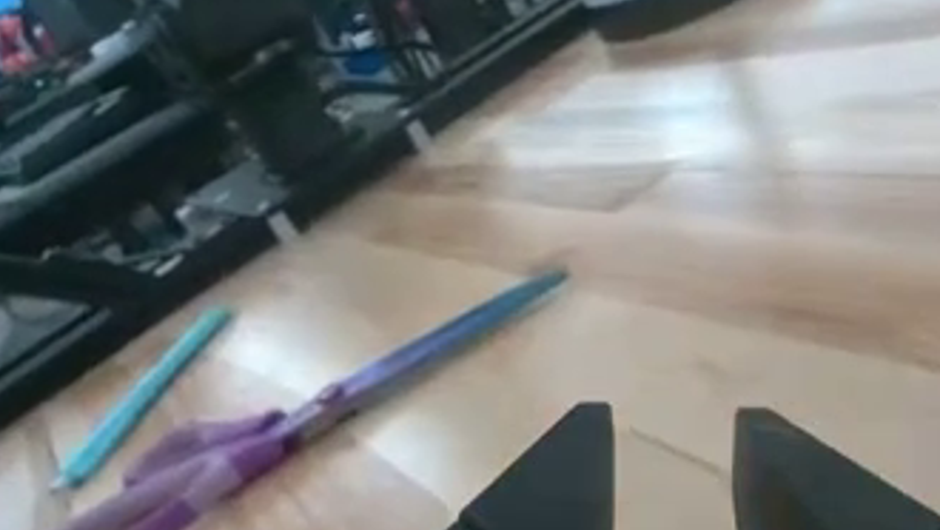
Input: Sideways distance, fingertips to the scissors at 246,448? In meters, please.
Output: Left: 0.126 m.
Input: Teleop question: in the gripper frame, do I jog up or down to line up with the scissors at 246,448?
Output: Down.
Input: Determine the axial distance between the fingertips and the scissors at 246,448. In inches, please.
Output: 6.9 in.
